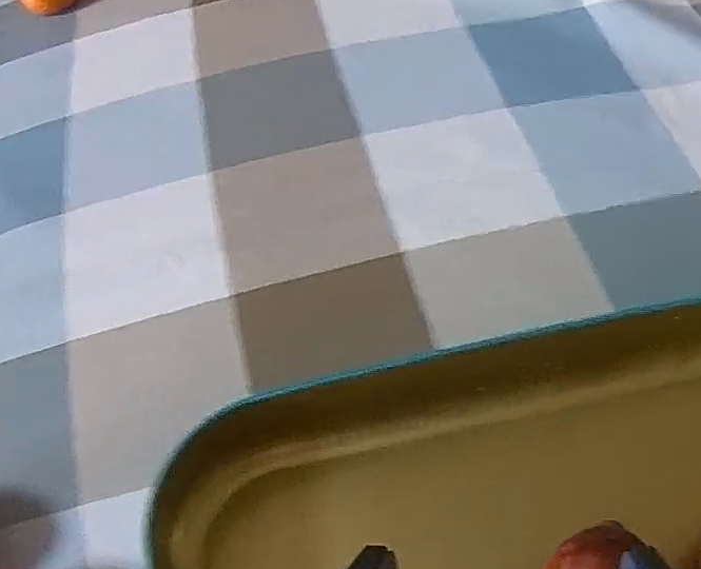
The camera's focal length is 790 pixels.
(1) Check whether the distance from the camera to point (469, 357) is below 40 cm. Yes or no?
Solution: Yes
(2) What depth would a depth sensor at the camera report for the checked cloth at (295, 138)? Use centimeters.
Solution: 32.9 cm
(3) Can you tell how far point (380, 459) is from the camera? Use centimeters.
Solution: 23.5 cm
